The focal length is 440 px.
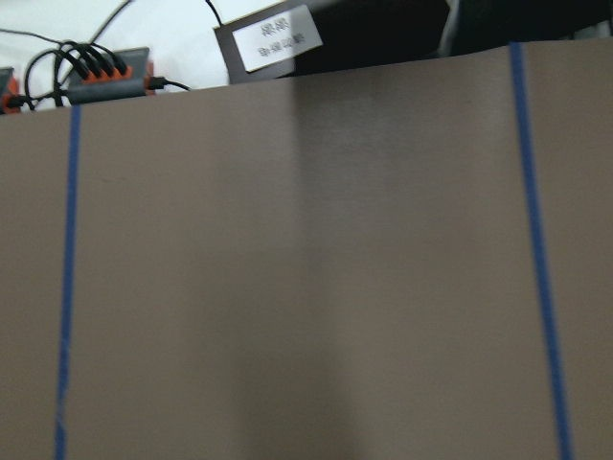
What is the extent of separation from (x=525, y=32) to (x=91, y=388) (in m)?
0.485

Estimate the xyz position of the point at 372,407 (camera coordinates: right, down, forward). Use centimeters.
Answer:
(5.1, 14.1, 34.8)

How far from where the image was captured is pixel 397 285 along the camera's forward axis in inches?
14.26

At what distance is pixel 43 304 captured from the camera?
1.288ft

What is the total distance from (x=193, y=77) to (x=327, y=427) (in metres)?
0.396

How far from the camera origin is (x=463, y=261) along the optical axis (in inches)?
14.17

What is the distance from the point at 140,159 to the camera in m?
0.406

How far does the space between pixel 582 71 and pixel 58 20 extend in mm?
585

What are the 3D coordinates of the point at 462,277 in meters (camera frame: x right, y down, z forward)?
(0.125, 0.039, 0.358)

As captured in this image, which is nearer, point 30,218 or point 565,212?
point 565,212

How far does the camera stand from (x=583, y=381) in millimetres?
335

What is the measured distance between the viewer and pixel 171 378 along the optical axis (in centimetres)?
36.9

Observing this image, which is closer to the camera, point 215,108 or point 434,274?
point 434,274

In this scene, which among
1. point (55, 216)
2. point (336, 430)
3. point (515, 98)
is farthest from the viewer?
point (55, 216)

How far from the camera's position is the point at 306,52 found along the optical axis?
405mm

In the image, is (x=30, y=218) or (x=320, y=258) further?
(x=30, y=218)

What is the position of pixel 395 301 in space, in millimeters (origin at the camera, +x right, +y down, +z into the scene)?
(71, 59, 360)

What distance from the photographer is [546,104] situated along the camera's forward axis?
1.228 ft

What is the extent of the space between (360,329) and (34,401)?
285mm

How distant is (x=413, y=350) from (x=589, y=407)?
5.33 inches

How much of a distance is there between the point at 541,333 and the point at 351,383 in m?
0.154

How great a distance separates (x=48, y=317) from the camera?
0.390 meters

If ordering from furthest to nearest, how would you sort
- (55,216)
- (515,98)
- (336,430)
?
(55,216) > (515,98) > (336,430)
